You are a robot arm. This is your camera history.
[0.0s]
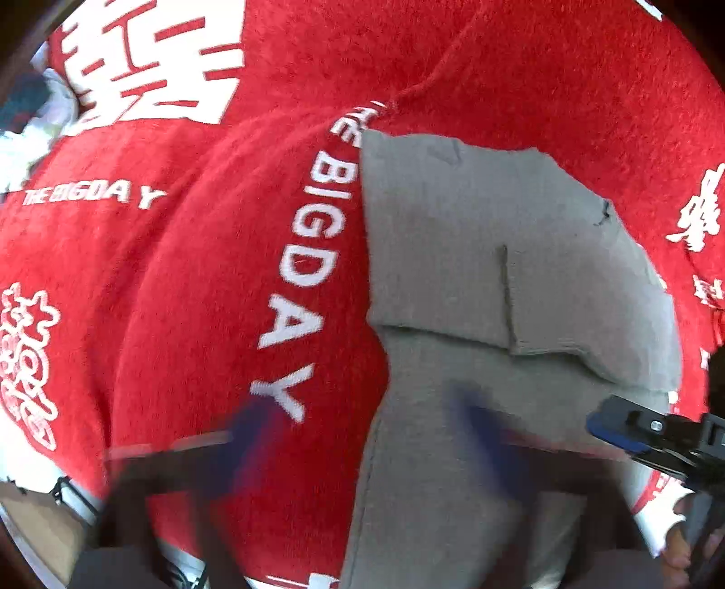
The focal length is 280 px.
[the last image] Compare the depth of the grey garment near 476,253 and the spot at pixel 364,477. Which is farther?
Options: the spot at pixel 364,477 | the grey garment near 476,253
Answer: the grey garment near 476,253
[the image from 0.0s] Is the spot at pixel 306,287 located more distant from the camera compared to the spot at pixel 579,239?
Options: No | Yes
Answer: No
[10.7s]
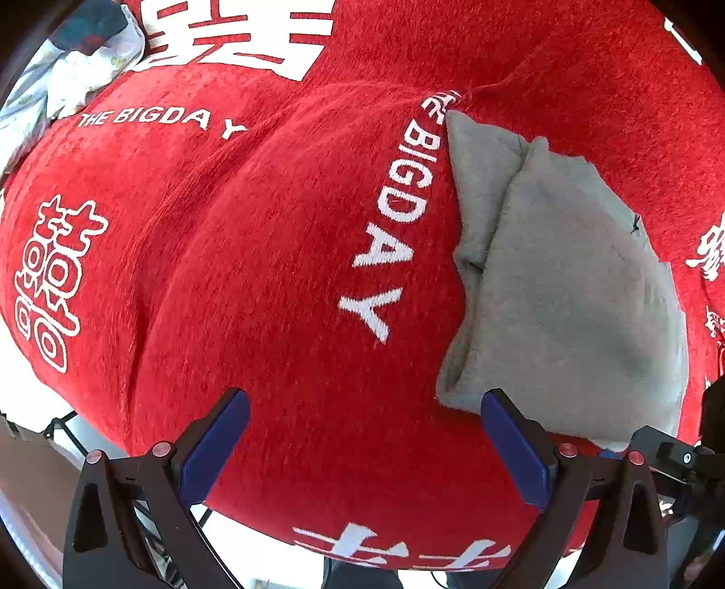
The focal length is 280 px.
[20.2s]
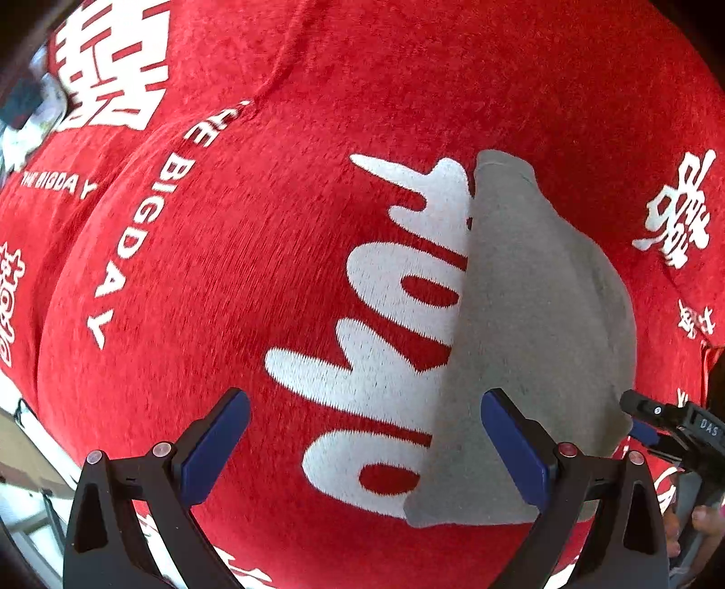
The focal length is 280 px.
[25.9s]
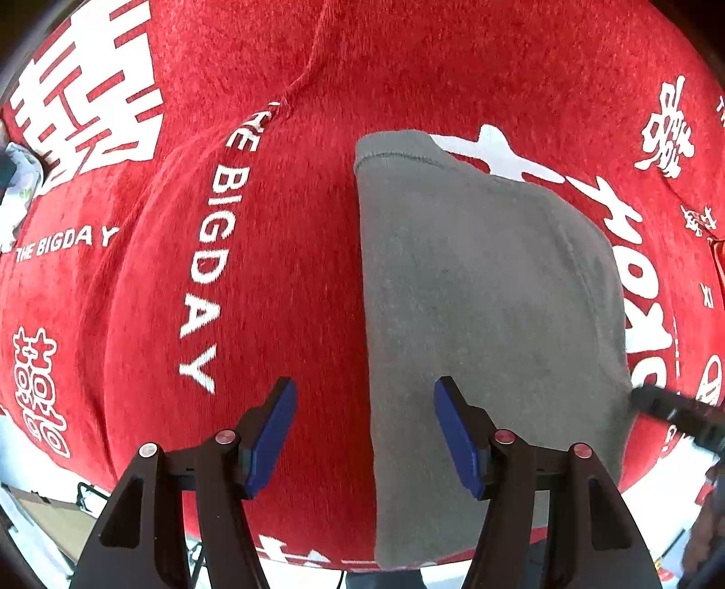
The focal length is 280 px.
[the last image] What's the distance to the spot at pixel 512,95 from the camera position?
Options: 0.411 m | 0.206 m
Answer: 0.206 m
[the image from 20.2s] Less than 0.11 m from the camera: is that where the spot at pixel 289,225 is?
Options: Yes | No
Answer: No
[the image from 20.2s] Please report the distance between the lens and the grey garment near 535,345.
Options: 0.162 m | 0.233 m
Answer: 0.162 m
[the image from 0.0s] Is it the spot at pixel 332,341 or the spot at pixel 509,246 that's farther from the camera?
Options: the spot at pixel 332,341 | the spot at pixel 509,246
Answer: the spot at pixel 509,246
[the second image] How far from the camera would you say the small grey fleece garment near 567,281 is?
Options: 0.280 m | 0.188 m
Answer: 0.188 m
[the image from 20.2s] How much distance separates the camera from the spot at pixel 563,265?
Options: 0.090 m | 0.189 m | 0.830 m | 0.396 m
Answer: 0.189 m
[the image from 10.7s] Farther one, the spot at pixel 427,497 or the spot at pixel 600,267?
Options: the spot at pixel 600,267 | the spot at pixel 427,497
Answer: the spot at pixel 600,267
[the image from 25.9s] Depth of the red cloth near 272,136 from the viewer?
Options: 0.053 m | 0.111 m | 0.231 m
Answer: 0.231 m
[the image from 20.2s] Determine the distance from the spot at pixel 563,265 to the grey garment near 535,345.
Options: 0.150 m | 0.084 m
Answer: 0.084 m
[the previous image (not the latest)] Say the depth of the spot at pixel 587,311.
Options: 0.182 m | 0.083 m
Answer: 0.182 m
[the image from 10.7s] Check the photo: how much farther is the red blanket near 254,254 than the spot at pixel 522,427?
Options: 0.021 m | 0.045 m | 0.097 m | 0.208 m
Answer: 0.097 m
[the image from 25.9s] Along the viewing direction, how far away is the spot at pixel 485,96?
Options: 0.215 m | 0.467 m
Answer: 0.215 m
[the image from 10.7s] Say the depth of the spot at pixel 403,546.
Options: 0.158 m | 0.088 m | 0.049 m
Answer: 0.158 m
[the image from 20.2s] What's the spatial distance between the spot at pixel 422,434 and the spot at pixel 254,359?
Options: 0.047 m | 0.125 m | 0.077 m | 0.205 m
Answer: 0.125 m
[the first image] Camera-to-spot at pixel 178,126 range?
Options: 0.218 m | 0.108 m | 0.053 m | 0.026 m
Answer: 0.218 m
